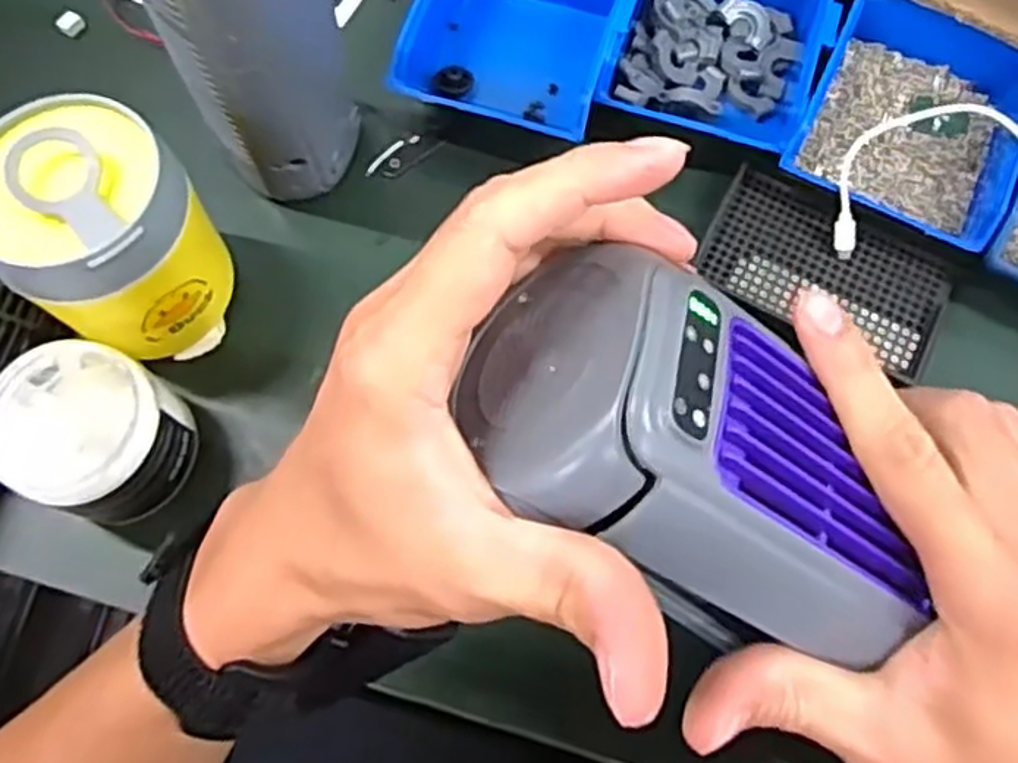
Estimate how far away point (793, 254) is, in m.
0.50
